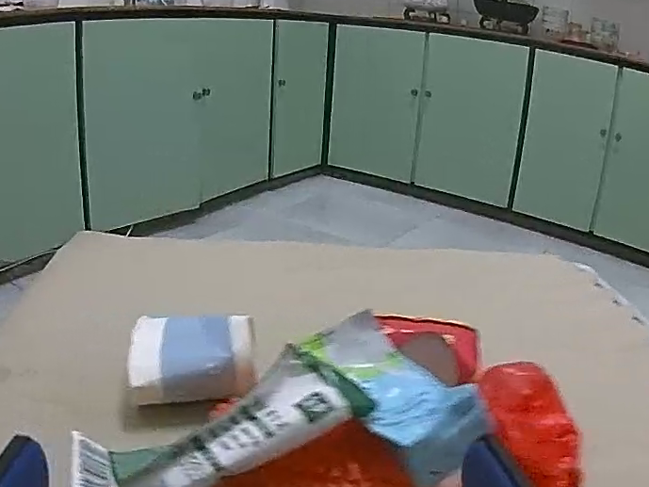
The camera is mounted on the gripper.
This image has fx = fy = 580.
1. how wide the item at (191,358) is (millimeters)?
73 millimeters.
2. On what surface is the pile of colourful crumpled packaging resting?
On the beige tabletop.
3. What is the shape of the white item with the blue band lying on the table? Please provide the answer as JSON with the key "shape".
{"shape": "cylindrical"}
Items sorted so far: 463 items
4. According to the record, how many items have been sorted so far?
463 items.
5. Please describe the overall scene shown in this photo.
A beige tabletop in the foreground holds a pile of crumpled packaging in red, green, white and light blue, with a white and blue item lying nearby. Behind the table, pale green cabinets with dark trim line the walls of the room above a light grey floor. Various items, including glass containers, rest on the countertop above the cabinets.
